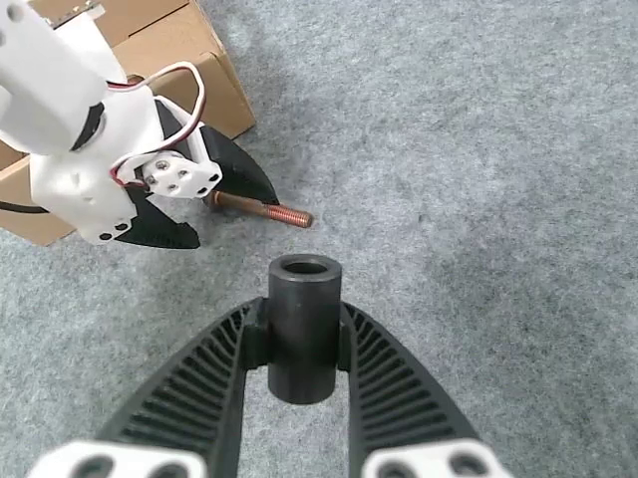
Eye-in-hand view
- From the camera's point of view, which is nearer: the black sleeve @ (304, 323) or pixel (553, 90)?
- Going with the black sleeve @ (304, 323).
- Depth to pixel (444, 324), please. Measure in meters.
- I'd estimate 0.237 m.
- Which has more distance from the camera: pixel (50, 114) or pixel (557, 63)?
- Pixel (557, 63) is the more distant one.
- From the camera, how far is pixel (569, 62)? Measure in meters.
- It's about 0.288 m away.
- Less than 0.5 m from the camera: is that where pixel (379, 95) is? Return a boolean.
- True
